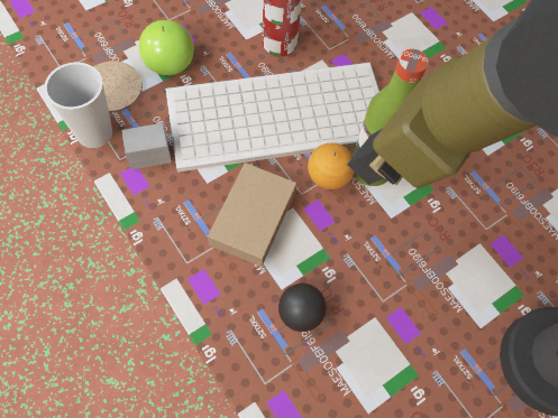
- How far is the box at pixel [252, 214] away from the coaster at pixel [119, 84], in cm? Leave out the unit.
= 28.7
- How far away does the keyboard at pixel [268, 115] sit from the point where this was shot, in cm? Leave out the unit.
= 82.7
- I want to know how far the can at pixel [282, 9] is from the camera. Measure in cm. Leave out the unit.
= 79.5
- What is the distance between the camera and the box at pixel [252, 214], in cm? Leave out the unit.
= 74.9
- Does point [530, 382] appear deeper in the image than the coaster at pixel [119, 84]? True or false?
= False.
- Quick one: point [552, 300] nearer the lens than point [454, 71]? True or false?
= False.
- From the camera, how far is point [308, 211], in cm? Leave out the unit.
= 78.9
